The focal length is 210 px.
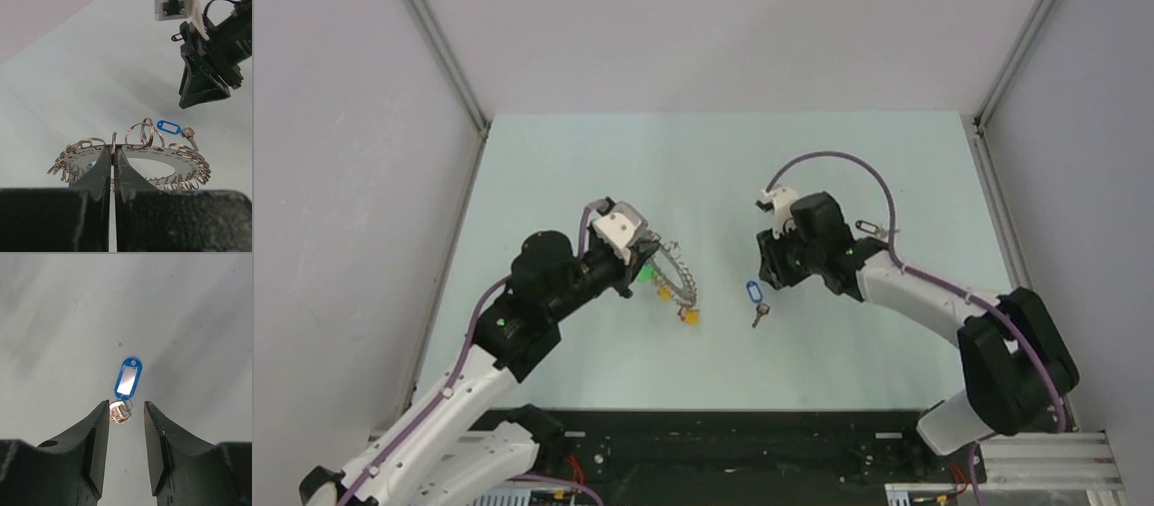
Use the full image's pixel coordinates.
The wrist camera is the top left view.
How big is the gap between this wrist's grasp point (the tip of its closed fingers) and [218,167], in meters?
0.293

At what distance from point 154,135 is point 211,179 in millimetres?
129

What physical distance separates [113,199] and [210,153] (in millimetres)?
351

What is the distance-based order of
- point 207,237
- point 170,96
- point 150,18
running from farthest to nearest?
point 150,18
point 170,96
point 207,237

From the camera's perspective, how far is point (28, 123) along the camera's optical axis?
1.487ft

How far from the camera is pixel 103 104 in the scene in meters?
0.463

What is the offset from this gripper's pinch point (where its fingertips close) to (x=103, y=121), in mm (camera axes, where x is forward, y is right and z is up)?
(293, -40, 30)

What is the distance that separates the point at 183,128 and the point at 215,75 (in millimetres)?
160

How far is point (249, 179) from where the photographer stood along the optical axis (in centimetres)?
36.3

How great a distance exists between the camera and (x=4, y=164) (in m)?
0.409

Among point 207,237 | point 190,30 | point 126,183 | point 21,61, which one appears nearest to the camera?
point 207,237

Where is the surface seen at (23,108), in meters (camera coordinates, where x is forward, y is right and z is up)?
(0.474, -0.244, 0.041)

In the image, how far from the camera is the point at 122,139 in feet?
1.366

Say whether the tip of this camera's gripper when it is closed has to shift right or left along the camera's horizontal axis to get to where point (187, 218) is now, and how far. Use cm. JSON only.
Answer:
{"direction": "right", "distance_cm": 1.9}

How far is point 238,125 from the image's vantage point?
412mm

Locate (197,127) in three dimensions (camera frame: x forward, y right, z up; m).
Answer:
(0.417, 0.143, -0.003)

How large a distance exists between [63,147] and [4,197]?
40.2cm

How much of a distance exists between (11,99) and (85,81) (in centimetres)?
19.1

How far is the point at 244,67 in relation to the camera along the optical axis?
1.572 feet

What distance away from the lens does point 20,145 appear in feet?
1.403

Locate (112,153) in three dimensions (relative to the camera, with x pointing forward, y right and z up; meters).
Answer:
(0.132, -0.009, -0.018)

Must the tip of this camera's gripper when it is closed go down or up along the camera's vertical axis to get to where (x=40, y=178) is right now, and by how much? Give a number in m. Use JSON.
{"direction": "down", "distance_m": 0.083}

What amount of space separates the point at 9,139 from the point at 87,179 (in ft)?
1.394

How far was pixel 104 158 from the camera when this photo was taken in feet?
0.389

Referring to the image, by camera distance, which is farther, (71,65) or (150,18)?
(150,18)

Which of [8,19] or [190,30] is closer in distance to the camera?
[190,30]
